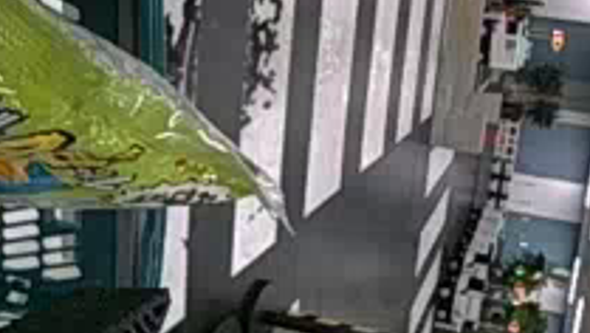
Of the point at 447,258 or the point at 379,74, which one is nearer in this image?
the point at 379,74

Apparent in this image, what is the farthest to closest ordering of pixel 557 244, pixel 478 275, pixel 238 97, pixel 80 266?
pixel 557 244 → pixel 478 275 → pixel 238 97 → pixel 80 266

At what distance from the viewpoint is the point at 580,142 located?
13.275 m

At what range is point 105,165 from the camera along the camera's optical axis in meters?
0.208

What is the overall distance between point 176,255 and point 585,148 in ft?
43.139

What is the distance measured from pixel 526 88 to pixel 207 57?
12.760 metres

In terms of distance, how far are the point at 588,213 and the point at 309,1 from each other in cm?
1199.4

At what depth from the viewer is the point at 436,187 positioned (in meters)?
7.476

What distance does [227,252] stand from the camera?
8.317 ft

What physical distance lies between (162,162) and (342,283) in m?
4.069

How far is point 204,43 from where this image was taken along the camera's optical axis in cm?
206.2

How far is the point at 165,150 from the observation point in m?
0.208

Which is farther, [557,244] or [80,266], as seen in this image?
[557,244]

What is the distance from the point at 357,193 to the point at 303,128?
1234 mm

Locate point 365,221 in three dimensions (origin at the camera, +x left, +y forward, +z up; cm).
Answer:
(-52.6, 448.2, -39.5)

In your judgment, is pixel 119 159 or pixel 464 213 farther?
pixel 464 213

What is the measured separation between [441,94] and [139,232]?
20.718 ft

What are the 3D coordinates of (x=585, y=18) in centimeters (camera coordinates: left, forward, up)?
(-657.5, 1278.6, 334.0)

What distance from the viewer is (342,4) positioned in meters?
3.206

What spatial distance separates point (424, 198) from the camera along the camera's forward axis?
21.987 ft

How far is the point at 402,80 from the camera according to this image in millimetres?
4751

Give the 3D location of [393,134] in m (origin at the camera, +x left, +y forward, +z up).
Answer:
(-0.791, 4.805, 0.258)

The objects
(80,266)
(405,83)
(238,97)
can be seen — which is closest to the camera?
(80,266)
